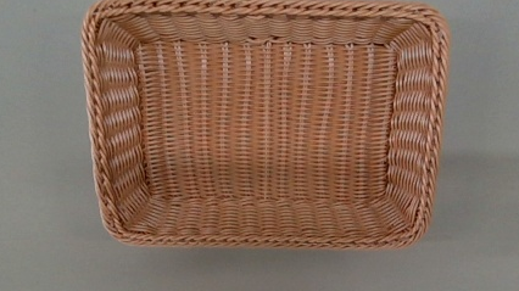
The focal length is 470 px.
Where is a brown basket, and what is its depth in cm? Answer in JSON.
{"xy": [112, 121], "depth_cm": 47.0}
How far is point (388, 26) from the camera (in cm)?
45.2
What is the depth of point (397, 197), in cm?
52.4
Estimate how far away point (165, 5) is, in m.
0.422
